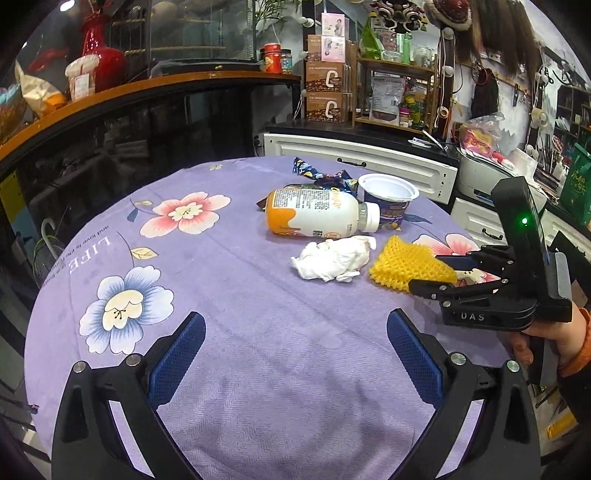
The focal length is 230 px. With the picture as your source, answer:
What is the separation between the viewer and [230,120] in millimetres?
1283

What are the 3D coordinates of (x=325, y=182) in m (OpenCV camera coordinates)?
(0.045, -0.101, 0.343)

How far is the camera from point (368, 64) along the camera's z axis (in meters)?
0.696

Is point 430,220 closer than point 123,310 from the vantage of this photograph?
No

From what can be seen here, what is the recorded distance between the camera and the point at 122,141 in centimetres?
144.9

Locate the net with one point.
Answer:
[406, 262]

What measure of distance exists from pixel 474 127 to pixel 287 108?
100.7 centimetres

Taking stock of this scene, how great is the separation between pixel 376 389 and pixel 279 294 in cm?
13.0

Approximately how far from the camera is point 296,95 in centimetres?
102.8

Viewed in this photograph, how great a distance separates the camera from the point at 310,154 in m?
0.854

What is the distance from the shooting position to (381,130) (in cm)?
84.7

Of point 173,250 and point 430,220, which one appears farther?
point 430,220

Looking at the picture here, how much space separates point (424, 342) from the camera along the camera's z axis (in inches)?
3.01

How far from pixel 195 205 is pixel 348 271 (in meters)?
0.297

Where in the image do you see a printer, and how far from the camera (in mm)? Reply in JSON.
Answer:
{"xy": [480, 177], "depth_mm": 560}

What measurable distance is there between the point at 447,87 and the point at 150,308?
4.075 feet

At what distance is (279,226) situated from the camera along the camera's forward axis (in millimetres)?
278

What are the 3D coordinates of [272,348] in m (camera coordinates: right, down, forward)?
(-0.021, 0.085, 0.178)

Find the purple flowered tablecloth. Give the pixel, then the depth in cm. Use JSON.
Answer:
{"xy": [222, 295], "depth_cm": 22.3}
